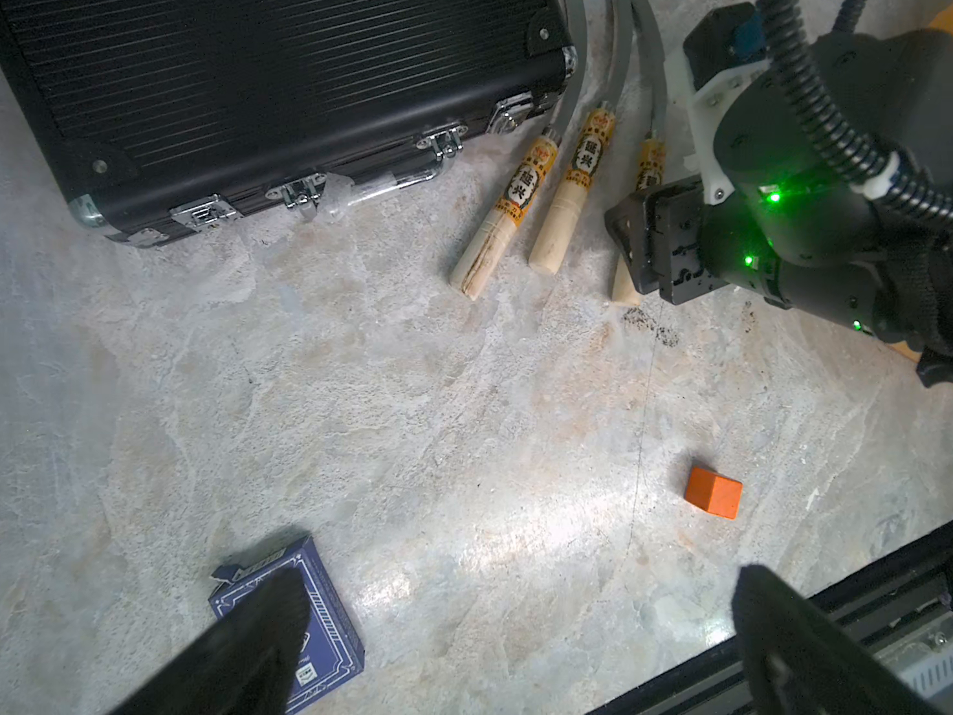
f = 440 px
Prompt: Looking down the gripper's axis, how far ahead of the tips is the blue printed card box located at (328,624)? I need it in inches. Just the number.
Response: 4.4

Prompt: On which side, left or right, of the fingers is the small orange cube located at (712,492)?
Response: right

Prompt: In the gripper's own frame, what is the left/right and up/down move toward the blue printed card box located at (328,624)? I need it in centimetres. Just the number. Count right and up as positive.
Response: -12.4, -20.0

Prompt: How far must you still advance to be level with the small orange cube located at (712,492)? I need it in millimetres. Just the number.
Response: 201

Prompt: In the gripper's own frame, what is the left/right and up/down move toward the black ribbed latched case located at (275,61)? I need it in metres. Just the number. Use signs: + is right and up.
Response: -0.133, 0.106

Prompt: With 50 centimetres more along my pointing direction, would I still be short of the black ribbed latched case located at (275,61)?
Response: No.

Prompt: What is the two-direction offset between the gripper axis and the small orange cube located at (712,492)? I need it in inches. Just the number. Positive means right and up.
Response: 6.3, -7.1

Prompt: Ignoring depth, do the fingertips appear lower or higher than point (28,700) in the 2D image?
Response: Higher.

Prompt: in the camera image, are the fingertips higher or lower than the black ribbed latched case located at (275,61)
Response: Lower.

